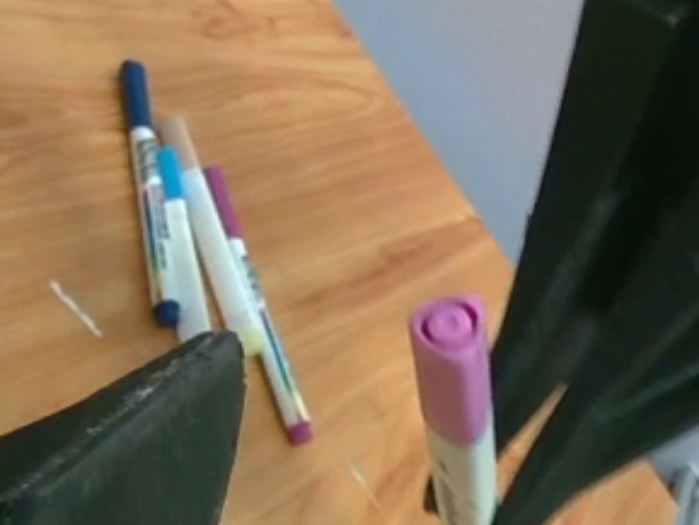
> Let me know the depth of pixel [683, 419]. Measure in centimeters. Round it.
23 centimeters
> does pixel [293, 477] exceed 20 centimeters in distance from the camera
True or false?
true
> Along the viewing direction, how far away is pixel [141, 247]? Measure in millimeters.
409 millimeters
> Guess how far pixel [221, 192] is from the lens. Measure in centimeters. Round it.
46 centimeters
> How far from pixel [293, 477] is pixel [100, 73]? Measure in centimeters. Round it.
21 centimeters
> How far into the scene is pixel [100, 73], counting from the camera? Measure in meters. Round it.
0.46 meters
